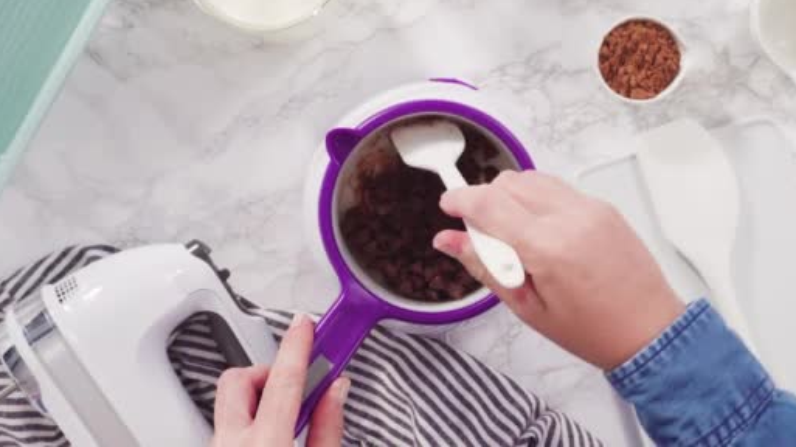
For my lab report, what is the width of the white spatula @ (697, 207)?
[A] 2.9cm
[B] 5.9cm
[C] 1.4cm
[D] 11.8cm
[B] 5.9cm
Could you tell me whether the purple saucepan @ (353, 277) would fit into a gap 20cm wide?
[A] Yes
[B] No
[A] Yes
What is the length of the purple saucepan @ (353, 277) at its widest or tallest, whichever is longer?
[A] 22.5cm
[B] 16.1cm
[A] 22.5cm
